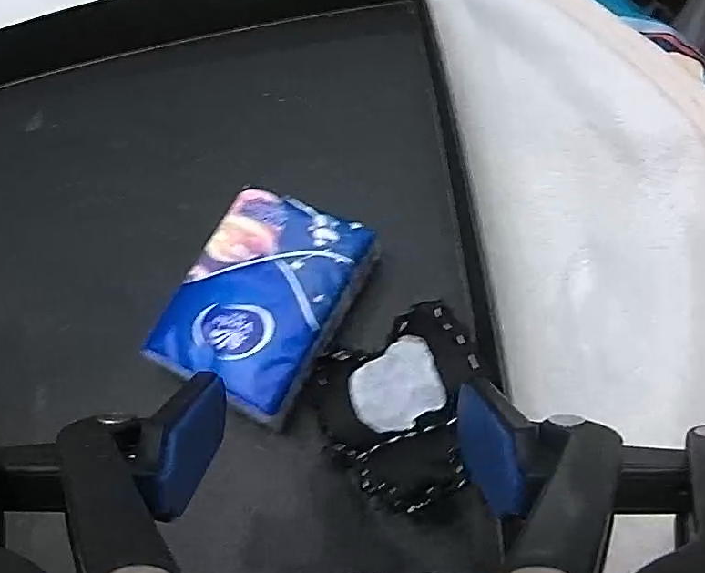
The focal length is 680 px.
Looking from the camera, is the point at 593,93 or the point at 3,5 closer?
the point at 593,93

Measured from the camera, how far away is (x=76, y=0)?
35.1 cm

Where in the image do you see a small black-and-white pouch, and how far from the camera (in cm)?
(401, 416), 19.3 cm

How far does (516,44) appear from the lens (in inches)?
10.55

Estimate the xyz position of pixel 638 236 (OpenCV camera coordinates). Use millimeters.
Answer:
(102, -16, 226)

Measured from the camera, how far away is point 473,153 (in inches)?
9.99

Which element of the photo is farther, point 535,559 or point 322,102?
point 322,102

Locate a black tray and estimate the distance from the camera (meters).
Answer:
(105, 133), 0.287 meters

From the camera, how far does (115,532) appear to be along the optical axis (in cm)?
6.7

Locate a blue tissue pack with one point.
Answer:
(263,303)

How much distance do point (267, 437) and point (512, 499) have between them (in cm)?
13.4

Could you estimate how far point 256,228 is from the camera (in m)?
0.228

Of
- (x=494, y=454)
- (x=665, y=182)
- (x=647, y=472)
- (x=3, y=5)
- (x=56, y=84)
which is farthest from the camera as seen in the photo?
(x=3, y=5)

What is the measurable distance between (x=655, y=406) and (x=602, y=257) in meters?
0.056

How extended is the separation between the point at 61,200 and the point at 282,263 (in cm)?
12.0

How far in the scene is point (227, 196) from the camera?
0.261 metres

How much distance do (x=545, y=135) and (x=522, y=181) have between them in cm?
2.3

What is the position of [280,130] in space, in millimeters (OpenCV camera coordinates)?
(-29, -63, 271)

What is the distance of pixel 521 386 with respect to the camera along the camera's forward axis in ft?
0.699

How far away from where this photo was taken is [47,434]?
0.227m
